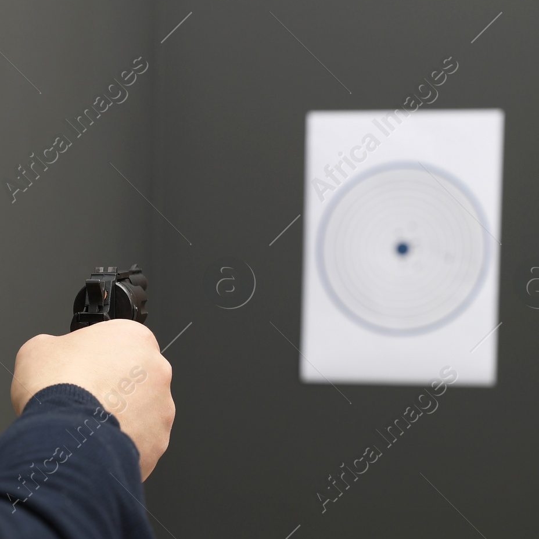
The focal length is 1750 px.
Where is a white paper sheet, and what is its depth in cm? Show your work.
Location: (401, 246)
Opposite edges: (390, 383), (418, 109)
Apparent size = √((418 - 390)² + (383 - 109)²) = 275 px
True size ≈ 27.1 cm
Distance = focal length · true size / apparent size = 1750 · 27.1 / 275 = 172.5 cm
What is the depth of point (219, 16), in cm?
173.4
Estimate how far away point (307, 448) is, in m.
1.755
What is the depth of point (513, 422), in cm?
170.5
